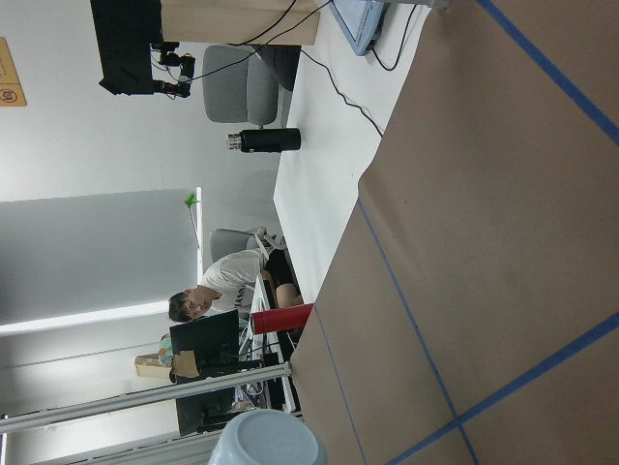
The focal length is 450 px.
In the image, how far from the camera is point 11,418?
1.18m

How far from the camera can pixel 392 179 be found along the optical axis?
0.69 m

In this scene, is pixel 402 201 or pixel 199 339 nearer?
pixel 402 201

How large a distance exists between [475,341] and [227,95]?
2.32 metres

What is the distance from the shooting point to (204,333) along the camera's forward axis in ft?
6.97

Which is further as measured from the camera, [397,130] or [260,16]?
[260,16]

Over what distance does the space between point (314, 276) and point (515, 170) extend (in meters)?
1.01

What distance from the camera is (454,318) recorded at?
1.905 ft

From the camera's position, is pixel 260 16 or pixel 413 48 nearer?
pixel 413 48

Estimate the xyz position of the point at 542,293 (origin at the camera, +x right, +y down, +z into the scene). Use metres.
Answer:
(0.227, 0.061, 0.438)

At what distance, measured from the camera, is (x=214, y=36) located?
113.4 centimetres

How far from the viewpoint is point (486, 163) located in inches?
19.42

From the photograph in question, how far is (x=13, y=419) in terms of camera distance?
1183 millimetres

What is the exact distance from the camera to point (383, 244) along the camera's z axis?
0.74 meters

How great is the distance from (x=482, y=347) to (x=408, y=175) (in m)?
0.25

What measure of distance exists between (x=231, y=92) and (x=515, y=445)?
241.2cm

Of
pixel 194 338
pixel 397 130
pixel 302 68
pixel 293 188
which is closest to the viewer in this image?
pixel 397 130

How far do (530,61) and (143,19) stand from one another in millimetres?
935

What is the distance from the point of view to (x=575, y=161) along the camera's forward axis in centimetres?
38.8

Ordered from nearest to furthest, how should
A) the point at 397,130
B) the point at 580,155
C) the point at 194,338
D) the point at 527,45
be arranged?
the point at 580,155
the point at 527,45
the point at 397,130
the point at 194,338

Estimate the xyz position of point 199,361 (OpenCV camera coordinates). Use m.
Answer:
(-0.540, 0.636, 2.176)

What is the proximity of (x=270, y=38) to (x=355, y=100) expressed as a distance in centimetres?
33.0

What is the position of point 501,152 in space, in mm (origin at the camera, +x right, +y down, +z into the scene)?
(200, -82, 469)
